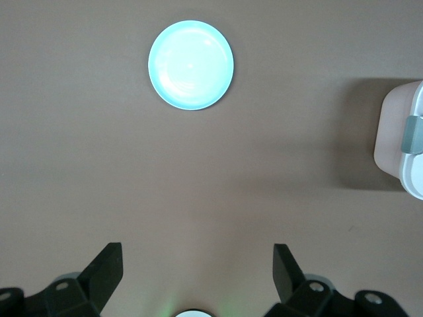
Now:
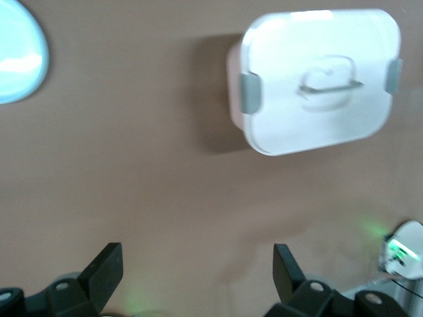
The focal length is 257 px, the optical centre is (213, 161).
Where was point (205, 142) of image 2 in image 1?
[339, 176]
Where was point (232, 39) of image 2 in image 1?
[392, 84]
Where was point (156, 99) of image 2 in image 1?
[305, 127]
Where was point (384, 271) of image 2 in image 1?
out of view
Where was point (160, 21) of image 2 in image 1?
[327, 61]
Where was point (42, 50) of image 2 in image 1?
[229, 74]
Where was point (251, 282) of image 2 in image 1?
out of view
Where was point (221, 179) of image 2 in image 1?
[346, 215]
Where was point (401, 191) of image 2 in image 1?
out of view
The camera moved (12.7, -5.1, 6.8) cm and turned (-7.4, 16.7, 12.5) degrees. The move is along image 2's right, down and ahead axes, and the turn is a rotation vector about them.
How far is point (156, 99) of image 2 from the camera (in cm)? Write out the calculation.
Match in image 1: (305, 127)
Lens distortion: small
With the camera's turn undone = (305, 127) rotated by (7.4, -16.7, -12.5) degrees = (216, 84)
Shift in x = 216 - 156 = 60 px
Pixels from centre = 216 - 213 = 3 px
Depth = (focal length * move right - pixels from centre * move ahead) / shift = (257 * 12.7 - 3 * 6.8) / 60 = (3263.9 - 20.4) / 60 = 3243.5 / 60 = 54.1 cm
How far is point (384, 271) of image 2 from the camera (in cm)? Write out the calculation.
Match in image 1: out of view, so can't triangulate
Depth: about 97.5 cm
